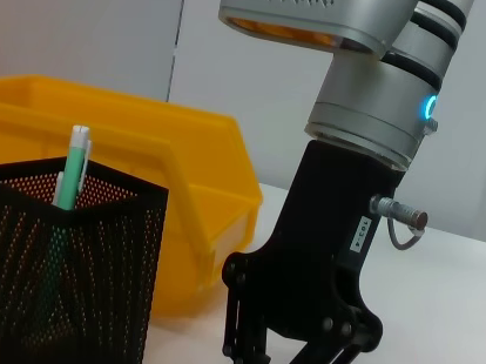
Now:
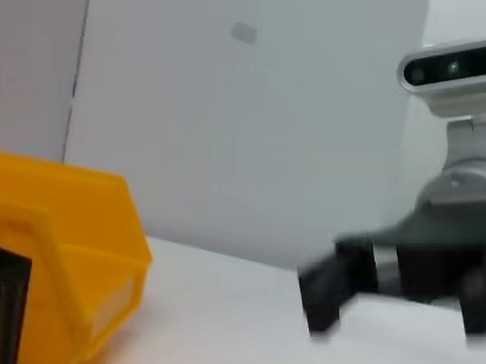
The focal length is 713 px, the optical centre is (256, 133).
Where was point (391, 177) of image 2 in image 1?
out of view
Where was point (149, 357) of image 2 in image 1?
hidden
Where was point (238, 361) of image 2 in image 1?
hidden
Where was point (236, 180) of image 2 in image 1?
hidden
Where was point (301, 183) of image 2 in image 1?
hidden
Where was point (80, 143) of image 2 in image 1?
[183, 89]
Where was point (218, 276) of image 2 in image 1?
hidden
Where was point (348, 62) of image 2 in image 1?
hidden
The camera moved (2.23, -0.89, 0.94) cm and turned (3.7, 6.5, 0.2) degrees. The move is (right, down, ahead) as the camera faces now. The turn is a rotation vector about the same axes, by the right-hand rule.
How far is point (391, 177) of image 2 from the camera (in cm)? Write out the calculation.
In image 1: out of view, so can't triangulate
Depth ≈ 81.2 cm
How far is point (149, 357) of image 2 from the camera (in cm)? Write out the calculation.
In image 1: hidden, so can't triangulate
Depth ≈ 51.9 cm
